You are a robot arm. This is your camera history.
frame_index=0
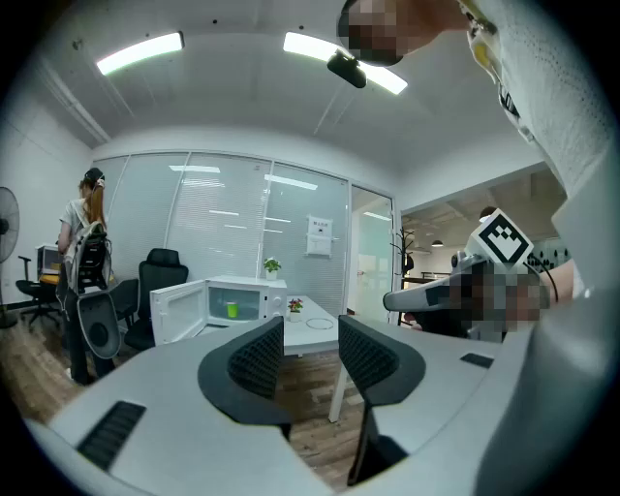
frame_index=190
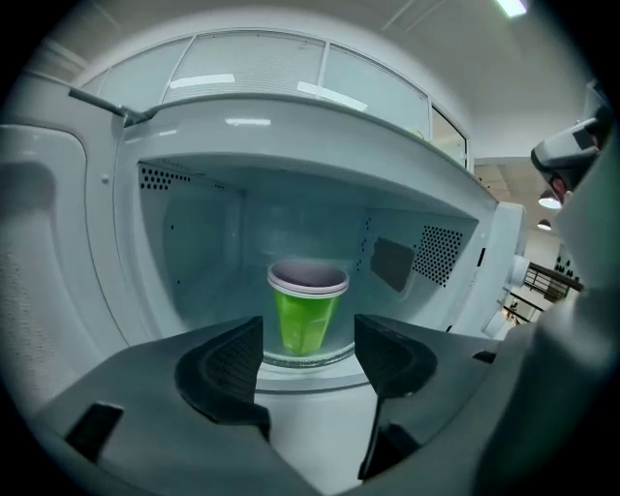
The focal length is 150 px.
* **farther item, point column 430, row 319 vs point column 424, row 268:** point column 424, row 268
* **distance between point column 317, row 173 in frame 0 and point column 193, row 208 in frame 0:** 5.5 ft
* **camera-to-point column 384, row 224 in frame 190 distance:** 0.9 ft
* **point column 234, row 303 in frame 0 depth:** 2.5 ft
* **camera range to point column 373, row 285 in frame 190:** 0.9 ft
